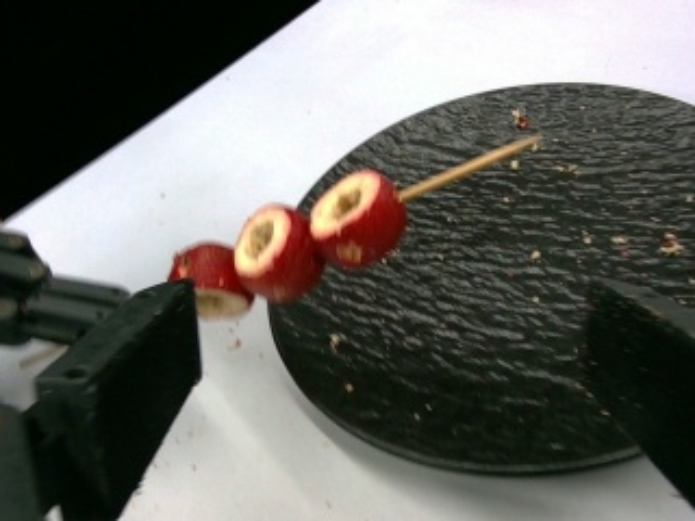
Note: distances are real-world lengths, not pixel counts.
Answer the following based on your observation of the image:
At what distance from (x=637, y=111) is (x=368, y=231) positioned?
0.531 ft

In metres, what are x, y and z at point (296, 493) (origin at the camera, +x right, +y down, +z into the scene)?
(-0.019, 0.089, 0.180)

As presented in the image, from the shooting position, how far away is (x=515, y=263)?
0.200m

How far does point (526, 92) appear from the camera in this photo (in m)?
0.255

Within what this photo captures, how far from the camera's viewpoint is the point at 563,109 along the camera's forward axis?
240 millimetres

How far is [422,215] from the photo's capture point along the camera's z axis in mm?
240

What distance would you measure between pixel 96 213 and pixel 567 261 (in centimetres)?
37.3

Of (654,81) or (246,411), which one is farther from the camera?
(654,81)

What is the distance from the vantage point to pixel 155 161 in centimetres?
42.6

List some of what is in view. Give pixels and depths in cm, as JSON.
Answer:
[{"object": "plate", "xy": [591, 218], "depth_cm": 20.0}]

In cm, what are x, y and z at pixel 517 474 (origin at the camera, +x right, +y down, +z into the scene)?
(5.0, 6.2, 13.7)

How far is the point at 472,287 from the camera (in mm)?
201

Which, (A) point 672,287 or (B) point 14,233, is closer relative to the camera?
(A) point 672,287

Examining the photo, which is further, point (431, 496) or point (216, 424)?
point (216, 424)

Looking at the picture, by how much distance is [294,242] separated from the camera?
14.5 centimetres

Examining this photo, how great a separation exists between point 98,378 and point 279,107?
375 millimetres

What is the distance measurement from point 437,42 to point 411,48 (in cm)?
2.2

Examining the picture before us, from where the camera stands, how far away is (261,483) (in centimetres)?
18.8
